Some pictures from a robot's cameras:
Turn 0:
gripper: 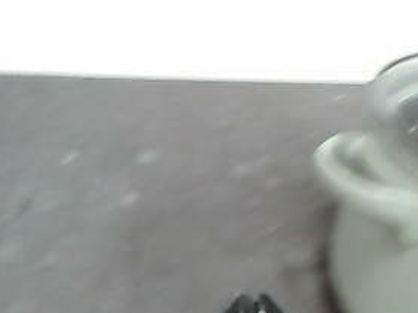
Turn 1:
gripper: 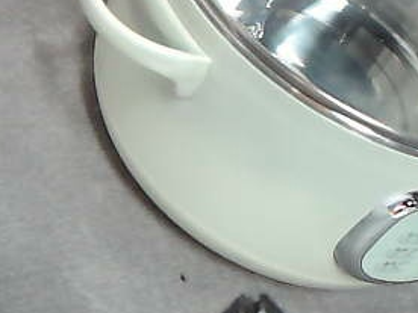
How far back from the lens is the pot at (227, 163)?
It's about 11.9 inches away.
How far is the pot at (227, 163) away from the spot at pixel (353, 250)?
approx 2.8 inches
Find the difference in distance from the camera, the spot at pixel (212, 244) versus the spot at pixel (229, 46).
2.8 inches more distance.
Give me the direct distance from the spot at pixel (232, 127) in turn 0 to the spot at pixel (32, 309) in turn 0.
It comes to 12.5 inches.
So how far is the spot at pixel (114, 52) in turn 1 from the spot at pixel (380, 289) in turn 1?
It comes to 8.1 inches.
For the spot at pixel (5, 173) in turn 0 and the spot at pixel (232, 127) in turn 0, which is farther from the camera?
The spot at pixel (232, 127) in turn 0 is further away.
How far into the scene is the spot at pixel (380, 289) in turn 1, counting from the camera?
Its depth is about 15.7 inches.
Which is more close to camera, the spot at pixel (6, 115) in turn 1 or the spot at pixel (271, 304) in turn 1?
The spot at pixel (271, 304) in turn 1, by the look of it.
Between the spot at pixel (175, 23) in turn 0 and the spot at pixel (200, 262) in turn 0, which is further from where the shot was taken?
The spot at pixel (175, 23) in turn 0 is further away.
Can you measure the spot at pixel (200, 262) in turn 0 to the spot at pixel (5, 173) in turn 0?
Somewhere around 7.6 inches.
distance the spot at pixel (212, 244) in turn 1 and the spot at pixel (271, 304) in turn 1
About 8.5 inches.
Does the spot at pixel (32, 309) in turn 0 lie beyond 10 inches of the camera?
yes
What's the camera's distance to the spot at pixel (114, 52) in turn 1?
Somewhere near 13.5 inches.
